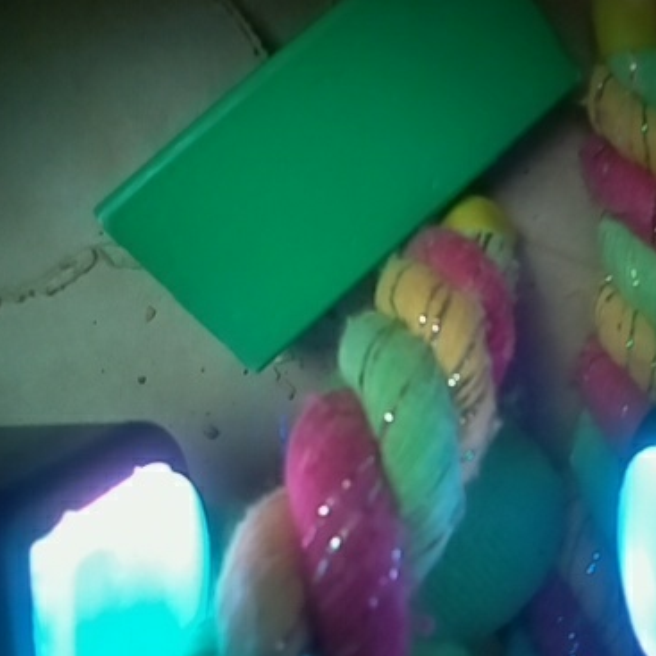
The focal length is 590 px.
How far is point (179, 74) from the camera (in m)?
0.098
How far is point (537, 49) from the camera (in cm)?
8.0
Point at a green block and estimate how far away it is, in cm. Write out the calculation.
Location: (349, 136)
Opposite edges: (274, 56), (419, 224)
Size in the image = sqrt((419 - 274)**2 + (224 - 56)**2) = 222 px
Physical size ~ 2.8 cm
Depth = focal length * physical size / size in the image = 590 * 2.8 / 222 = 7.4 cm
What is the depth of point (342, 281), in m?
0.078
